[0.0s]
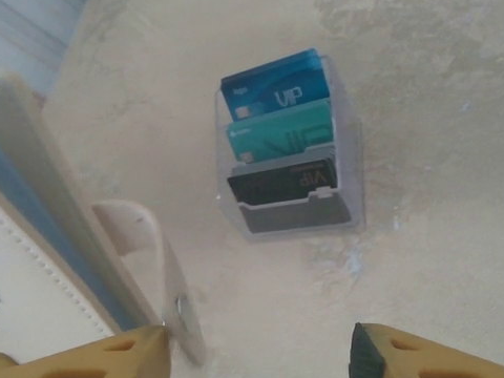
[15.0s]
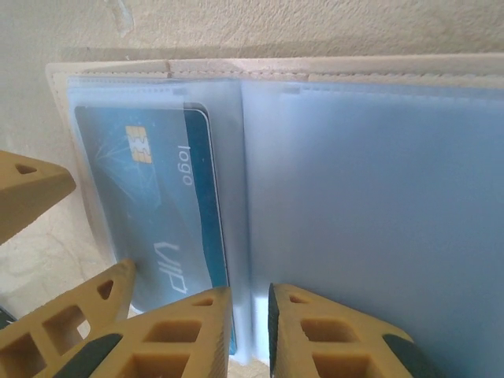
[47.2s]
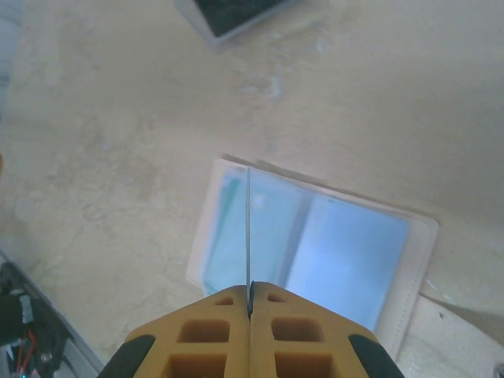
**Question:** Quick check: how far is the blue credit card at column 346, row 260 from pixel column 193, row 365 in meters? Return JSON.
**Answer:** {"answer_m": 0.147}

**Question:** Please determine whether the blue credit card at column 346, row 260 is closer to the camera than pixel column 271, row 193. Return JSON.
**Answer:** {"answer": true}

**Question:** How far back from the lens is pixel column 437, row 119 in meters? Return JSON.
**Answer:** {"answer_m": 0.172}

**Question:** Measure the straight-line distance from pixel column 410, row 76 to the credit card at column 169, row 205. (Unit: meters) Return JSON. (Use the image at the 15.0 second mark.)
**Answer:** {"answer_m": 0.074}

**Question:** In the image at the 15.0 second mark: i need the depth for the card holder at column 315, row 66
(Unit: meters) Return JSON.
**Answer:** {"answer_m": 0.070}

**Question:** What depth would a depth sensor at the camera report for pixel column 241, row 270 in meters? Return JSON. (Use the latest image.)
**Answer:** {"answer_m": 0.227}

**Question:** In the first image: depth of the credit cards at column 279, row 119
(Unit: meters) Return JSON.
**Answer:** {"answer_m": 0.313}

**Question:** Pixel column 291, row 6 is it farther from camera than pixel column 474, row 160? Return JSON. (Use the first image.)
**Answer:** {"answer": true}

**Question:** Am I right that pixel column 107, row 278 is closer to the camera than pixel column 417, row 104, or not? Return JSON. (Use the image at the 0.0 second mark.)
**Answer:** {"answer": true}

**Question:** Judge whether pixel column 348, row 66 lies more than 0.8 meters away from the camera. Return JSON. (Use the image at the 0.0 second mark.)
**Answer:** {"answer": false}

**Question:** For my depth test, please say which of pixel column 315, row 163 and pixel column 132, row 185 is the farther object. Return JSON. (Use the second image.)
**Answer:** {"answer": "pixel column 132, row 185"}

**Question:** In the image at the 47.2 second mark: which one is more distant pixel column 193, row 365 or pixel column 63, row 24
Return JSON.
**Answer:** {"answer": "pixel column 63, row 24"}

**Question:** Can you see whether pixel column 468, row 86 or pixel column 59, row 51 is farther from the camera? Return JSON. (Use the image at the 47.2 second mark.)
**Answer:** {"answer": "pixel column 59, row 51"}

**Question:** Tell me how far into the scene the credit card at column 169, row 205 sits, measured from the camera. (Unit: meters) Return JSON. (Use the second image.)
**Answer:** {"answer_m": 0.099}

